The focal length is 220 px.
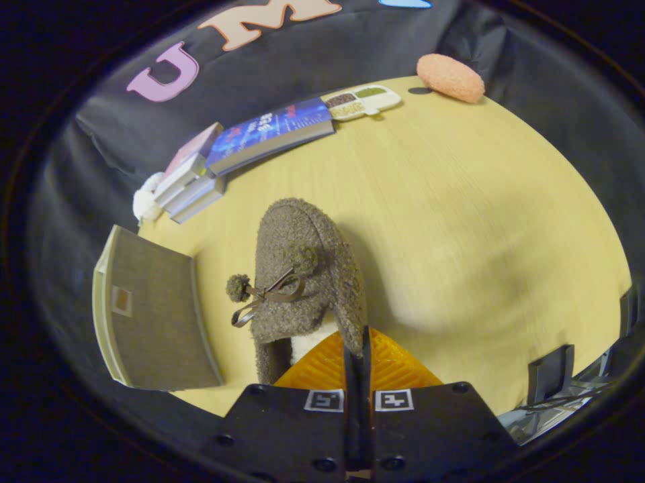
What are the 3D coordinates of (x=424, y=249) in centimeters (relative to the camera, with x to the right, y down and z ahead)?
(10.9, 0.9, 21.9)

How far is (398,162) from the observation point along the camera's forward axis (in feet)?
0.93

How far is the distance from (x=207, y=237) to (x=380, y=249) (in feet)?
1.06

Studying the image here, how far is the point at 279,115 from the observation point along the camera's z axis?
0.42 m

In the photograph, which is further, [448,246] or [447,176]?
[447,176]

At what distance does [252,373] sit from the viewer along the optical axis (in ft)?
0.76

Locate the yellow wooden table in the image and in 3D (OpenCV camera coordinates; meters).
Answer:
(476, 222), at (0.171, -0.027, 0.205)

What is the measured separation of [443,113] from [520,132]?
0.15 metres

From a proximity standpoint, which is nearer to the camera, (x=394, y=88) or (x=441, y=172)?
(x=441, y=172)

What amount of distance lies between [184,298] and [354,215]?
308mm

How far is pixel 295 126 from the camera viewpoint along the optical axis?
1.184ft

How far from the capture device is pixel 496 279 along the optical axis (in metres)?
0.17

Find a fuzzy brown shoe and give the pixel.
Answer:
(304, 275)

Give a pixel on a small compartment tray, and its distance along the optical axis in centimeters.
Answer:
[363,102], 38.4 centimeters

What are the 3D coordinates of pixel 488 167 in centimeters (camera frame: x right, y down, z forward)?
(21.9, -12.2, 22.2)

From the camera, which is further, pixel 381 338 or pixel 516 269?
pixel 516 269

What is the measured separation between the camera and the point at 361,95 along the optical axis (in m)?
0.41

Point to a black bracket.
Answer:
(549, 372)

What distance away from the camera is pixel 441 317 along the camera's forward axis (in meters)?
0.18

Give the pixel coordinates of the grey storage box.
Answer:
(153, 318)

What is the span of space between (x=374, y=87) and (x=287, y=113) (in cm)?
24.1

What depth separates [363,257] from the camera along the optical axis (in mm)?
245
